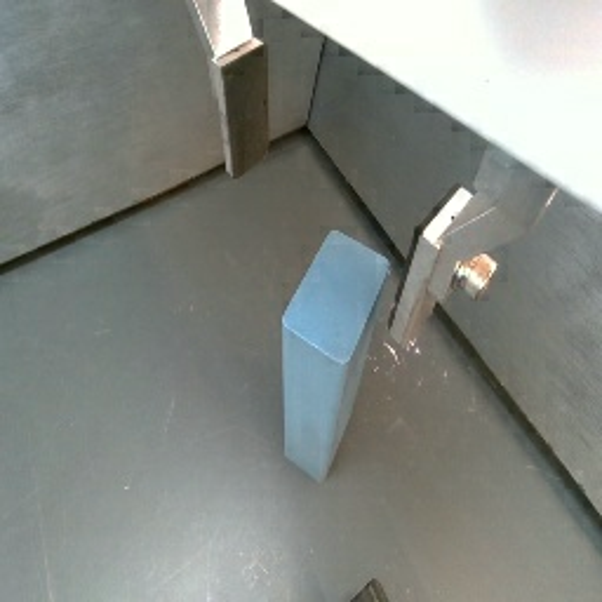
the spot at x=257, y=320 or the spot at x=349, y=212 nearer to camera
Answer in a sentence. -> The spot at x=257, y=320 is the nearer one.
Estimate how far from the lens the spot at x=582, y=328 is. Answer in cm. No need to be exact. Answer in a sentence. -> It's roughly 20 centimeters from the lens.
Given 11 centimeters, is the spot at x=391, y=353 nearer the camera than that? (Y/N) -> N
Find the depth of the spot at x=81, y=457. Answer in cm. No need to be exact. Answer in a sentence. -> The depth is 20 centimeters.
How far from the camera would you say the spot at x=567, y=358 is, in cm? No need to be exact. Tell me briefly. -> 20 centimeters, roughly.
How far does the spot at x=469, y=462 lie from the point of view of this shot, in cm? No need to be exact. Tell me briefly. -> Around 21 centimeters.
